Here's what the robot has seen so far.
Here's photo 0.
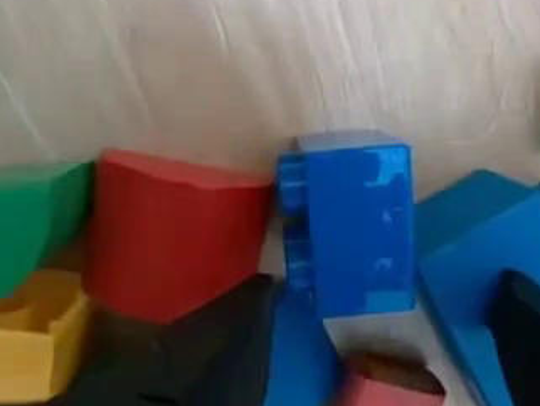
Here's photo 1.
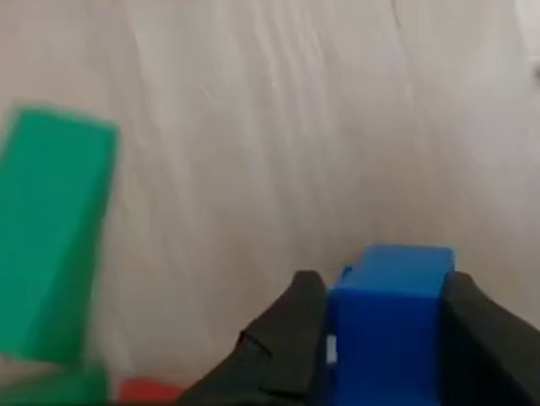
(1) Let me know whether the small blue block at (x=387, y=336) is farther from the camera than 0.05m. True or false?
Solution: true
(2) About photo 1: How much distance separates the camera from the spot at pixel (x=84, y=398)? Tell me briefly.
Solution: The spot at pixel (x=84, y=398) sits about 0.141m away.
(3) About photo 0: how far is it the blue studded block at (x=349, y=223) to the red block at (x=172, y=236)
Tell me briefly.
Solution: I get 0.031m.
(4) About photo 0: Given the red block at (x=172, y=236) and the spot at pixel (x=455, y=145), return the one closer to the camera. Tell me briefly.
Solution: The red block at (x=172, y=236) is closer.
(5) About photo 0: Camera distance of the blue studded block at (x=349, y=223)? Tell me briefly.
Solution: Estimated at 0.092m.
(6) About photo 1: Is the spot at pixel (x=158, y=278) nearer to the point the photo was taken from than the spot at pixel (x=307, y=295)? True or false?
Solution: false
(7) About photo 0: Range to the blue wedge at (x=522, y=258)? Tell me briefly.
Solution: Estimated at 0.099m.
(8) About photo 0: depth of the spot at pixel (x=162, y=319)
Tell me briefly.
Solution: Approximately 0.102m.
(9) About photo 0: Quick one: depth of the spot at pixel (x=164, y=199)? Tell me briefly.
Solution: The camera is 0.097m from the spot at pixel (x=164, y=199).
